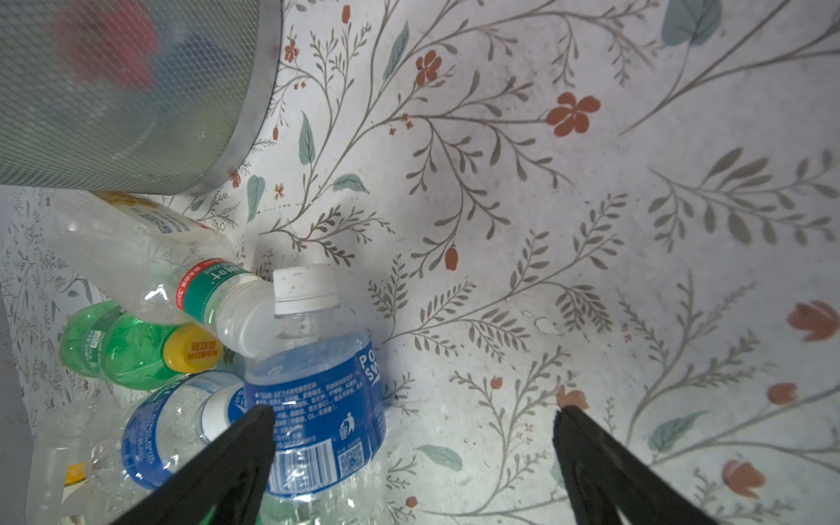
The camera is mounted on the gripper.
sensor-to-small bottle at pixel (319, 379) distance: 12.6 centimeters.
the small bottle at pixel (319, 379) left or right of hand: Left.
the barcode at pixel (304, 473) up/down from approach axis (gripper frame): Down 4.4 centimeters.
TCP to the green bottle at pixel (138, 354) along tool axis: 9.0 centimeters.
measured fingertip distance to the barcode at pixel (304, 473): 6.5 centimeters.
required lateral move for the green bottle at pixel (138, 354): Left.
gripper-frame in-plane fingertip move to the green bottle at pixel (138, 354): Left 18.8 centimeters and down 5.9 centimeters.
